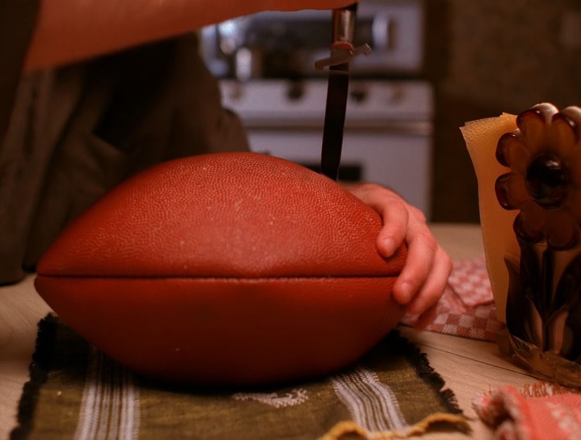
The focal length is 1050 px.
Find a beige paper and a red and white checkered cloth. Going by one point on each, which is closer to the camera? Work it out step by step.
Beige paper: at (489, 203), depth ~ 86.2 cm
Red and white checkered cloth: at (465, 304), depth ~ 100.4 cm
Comparison: 86.2 < 100.4
Answer: beige paper
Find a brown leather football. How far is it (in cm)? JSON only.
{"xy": [224, 272], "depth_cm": 73.2}
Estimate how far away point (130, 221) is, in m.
0.76
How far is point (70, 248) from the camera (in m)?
0.77
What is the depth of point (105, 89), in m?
1.14
